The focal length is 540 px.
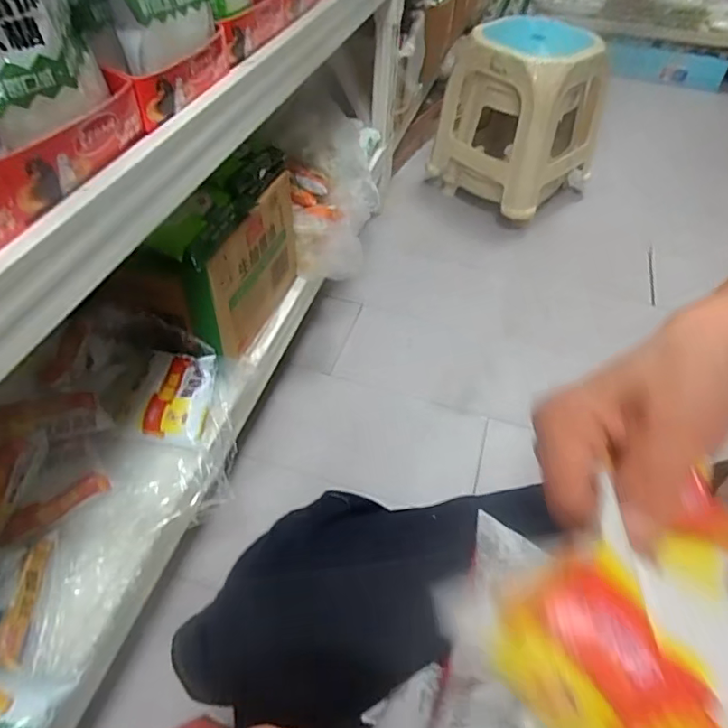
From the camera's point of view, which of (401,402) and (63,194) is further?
(401,402)

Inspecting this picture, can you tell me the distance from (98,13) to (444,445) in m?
0.777

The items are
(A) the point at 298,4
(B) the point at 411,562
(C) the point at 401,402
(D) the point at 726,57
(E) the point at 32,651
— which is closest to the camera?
(B) the point at 411,562

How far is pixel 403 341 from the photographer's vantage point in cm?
110.9

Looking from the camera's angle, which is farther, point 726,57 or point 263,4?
point 726,57

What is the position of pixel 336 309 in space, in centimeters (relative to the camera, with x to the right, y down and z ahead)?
(-5.6, -11.4, 111.8)

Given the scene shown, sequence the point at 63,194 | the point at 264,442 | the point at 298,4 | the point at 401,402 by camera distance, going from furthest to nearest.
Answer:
the point at 401,402, the point at 264,442, the point at 298,4, the point at 63,194

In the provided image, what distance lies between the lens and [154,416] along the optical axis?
0.678 m

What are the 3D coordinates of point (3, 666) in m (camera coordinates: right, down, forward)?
(-0.315, 0.263, 0.494)

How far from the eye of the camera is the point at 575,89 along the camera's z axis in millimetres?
1198

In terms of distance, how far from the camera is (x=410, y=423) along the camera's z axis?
0.987 meters

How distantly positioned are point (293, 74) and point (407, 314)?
24.01 inches

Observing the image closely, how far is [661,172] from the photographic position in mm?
2128

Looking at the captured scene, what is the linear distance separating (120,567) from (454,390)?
64.6 cm

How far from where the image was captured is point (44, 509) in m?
0.594

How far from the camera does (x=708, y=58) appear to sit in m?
2.063

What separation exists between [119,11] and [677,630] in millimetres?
521

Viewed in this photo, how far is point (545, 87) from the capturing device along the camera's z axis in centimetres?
109.5

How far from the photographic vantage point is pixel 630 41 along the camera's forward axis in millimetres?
2132

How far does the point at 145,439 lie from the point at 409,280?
0.731 meters

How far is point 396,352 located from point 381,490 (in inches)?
11.40

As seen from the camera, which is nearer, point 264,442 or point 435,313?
point 264,442

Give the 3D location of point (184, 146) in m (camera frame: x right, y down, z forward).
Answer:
(-0.163, -0.198, 0.488)
